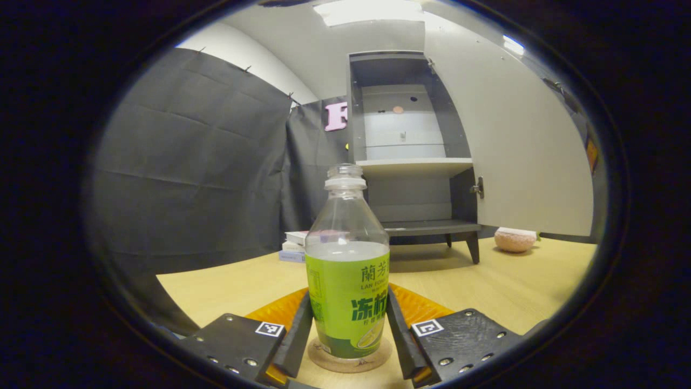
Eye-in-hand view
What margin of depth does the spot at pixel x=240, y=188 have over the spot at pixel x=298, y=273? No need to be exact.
around 0.16 m

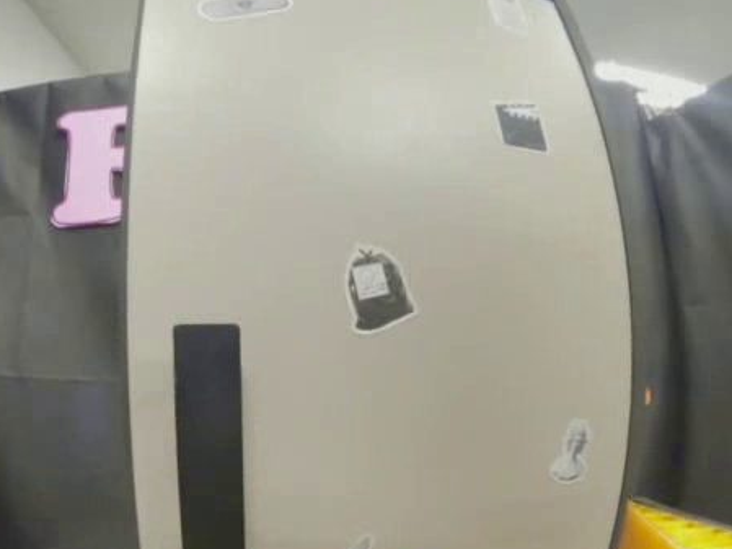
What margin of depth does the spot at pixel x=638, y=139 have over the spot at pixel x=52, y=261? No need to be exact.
around 0.31 m

